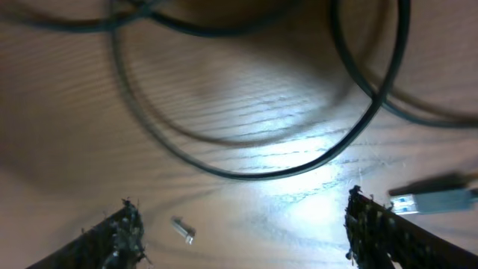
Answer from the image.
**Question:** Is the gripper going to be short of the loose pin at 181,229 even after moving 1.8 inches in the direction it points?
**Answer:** Yep.

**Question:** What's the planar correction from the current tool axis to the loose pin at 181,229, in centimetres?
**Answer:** 4.6 centimetres left, 8.2 centimetres down.

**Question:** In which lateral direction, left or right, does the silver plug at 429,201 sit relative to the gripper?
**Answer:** Right.

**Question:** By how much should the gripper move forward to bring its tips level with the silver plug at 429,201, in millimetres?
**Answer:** About 45 millimetres.

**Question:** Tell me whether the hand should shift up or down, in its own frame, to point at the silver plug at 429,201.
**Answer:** Down.

